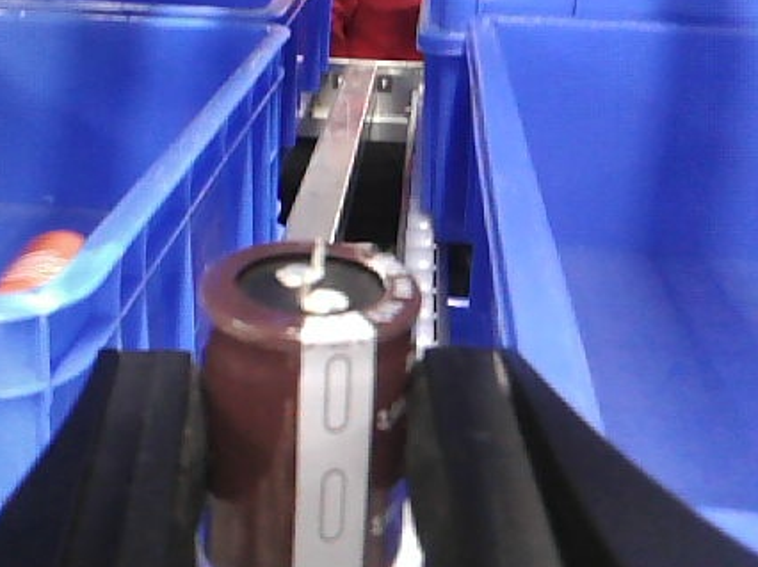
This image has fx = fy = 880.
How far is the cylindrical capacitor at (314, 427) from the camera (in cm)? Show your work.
Real size ≈ 2.3 cm
Opposite edges: (209, 427), (403, 427)
Apparent size = 403 - 209 = 194 px
Depth = focal length × real size / apparent size = 880 × 2.3 / 194 = 10.4 cm
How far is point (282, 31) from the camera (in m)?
0.605
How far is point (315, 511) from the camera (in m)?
0.104
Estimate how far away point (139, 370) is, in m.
0.104
